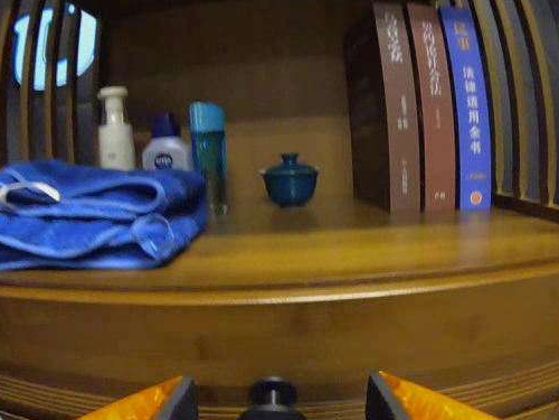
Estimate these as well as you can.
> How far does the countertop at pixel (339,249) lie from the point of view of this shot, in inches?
9.7 in.
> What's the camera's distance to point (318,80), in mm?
496 mm.
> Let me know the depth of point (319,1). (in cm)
47.7 cm.
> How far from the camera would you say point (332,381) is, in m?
0.187 m.
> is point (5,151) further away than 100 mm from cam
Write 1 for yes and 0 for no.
1
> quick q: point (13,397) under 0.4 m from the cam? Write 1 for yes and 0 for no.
1
